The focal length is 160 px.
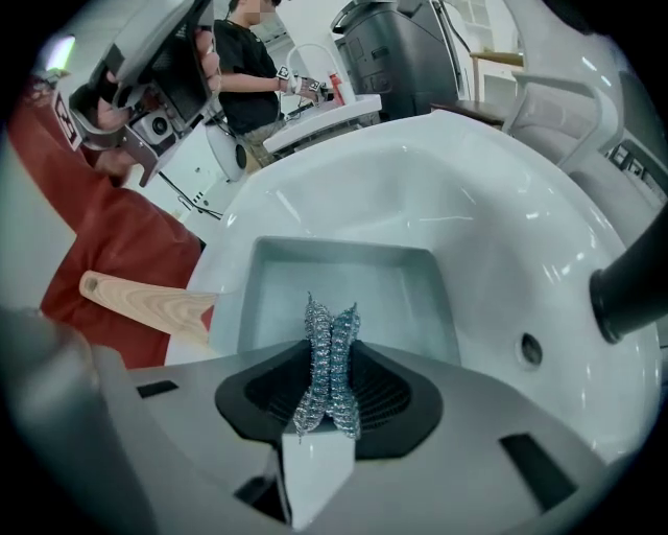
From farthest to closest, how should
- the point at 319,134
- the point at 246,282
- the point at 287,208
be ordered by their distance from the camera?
the point at 319,134
the point at 287,208
the point at 246,282

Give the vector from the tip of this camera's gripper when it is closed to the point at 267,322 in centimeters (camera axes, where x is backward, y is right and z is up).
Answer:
(-2.2, -5.2, 0.4)

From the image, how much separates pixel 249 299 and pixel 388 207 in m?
0.219

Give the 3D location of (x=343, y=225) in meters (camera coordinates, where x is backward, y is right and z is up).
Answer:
(-0.246, 0.015, 0.066)

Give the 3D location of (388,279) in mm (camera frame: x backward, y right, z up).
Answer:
(-187, 66, -15)

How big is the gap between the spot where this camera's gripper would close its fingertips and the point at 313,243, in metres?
0.089

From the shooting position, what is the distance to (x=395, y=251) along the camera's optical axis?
177mm

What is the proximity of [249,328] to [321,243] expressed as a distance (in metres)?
0.099

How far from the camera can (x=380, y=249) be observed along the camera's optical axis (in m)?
0.172

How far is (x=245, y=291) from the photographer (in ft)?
0.374

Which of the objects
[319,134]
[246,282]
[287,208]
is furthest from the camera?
[319,134]

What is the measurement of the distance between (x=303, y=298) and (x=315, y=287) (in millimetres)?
17

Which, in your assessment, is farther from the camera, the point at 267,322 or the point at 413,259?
the point at 413,259

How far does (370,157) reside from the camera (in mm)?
193

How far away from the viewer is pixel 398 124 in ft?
0.662

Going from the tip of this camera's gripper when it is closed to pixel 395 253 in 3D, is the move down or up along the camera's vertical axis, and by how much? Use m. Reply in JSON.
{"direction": "up", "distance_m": 0.069}

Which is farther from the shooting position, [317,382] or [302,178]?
[302,178]

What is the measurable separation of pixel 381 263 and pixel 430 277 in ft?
0.206

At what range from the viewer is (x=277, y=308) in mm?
138

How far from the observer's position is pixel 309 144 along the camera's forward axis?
0.528 metres

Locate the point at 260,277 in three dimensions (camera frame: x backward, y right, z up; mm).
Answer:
(-139, -69, -10)

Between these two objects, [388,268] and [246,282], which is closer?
[246,282]

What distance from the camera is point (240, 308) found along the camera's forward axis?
105 millimetres

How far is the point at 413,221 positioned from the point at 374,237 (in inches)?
2.48

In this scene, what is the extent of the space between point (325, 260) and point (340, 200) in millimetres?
112

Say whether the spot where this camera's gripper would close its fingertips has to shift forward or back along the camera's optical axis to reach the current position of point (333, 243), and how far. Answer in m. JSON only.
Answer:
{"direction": "forward", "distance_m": 0.050}

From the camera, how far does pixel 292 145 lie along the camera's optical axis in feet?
1.672
